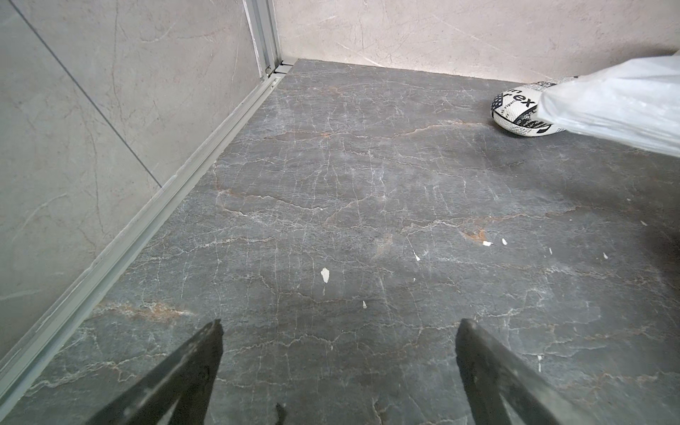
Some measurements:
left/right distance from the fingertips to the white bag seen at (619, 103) Right 180 millimetres
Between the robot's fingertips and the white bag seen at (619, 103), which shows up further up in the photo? The white bag seen at (619, 103)
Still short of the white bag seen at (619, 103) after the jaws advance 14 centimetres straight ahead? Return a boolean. False
